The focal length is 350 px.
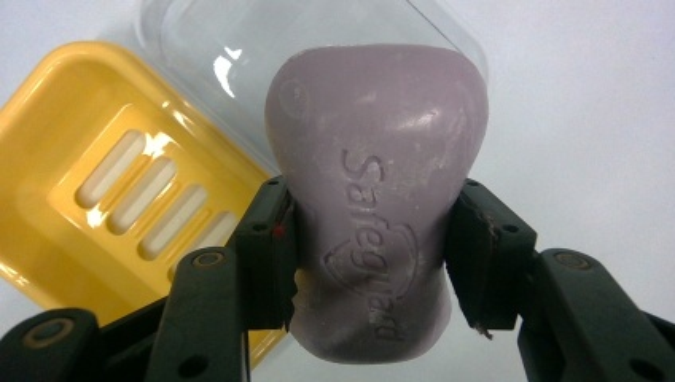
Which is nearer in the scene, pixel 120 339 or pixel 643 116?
pixel 120 339

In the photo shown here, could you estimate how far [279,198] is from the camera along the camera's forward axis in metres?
0.087

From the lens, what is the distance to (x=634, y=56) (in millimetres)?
159

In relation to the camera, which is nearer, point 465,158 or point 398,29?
point 465,158

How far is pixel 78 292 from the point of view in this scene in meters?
0.137

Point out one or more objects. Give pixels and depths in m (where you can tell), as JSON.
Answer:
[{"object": "yellow slotted soap dish", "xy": [70, 144], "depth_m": 0.143}, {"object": "purple soap bar", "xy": [374, 198], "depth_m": 0.075}, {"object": "clear plastic lid", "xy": [207, 54]}]

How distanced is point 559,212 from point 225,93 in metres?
0.168

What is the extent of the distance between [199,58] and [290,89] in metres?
0.101

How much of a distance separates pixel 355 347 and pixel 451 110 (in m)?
0.063

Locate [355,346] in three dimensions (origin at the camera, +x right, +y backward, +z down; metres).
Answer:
(0.005, -0.089, 0.040)

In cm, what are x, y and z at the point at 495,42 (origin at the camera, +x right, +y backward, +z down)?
(7.2, -15.7, -6.8)

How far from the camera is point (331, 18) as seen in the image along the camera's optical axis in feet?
0.502

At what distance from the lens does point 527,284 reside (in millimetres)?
71

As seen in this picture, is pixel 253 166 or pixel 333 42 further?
pixel 333 42

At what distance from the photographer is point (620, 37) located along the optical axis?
0.519ft

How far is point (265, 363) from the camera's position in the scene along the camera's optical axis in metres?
0.170

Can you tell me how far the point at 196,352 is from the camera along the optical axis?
0.159 ft

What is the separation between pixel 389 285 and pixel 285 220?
0.029 metres
